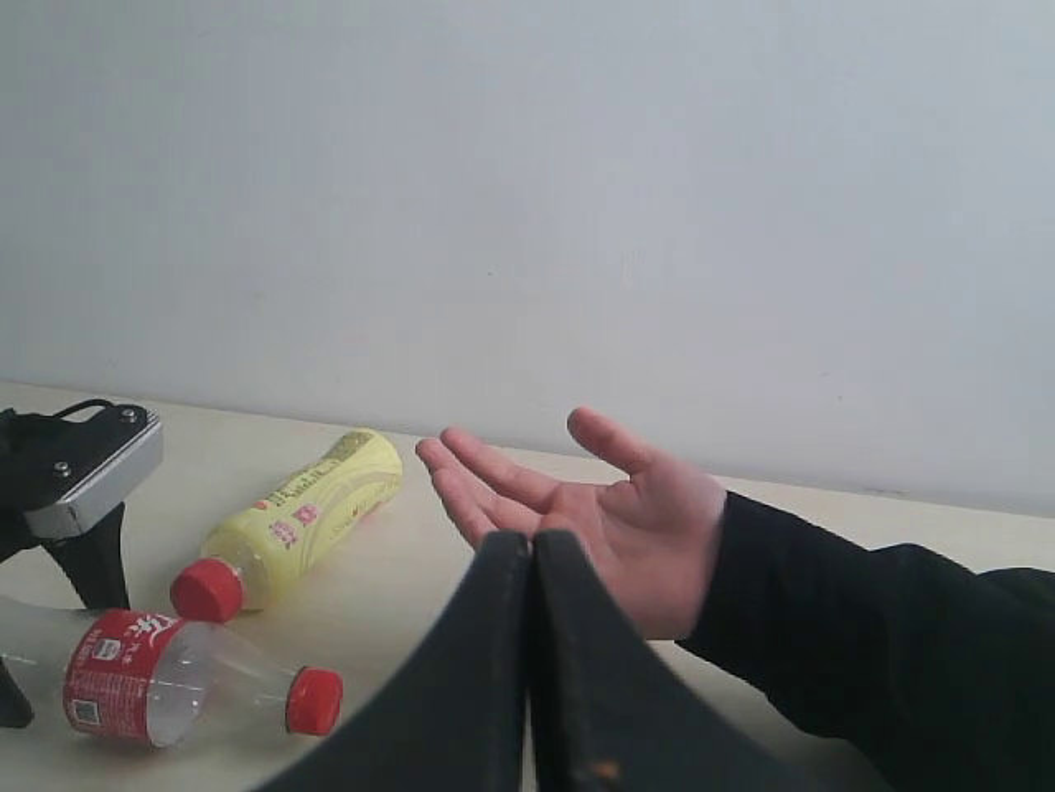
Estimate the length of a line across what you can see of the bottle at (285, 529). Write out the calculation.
Physical span: about 5.8 cm
Endpoints: (261, 500), (314, 563)
Span in pixels = sqrt((314 - 261)^2 + (563 - 500)^2) = 82 px
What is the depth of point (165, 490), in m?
0.671
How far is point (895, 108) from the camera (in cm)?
59.6
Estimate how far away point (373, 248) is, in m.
0.724
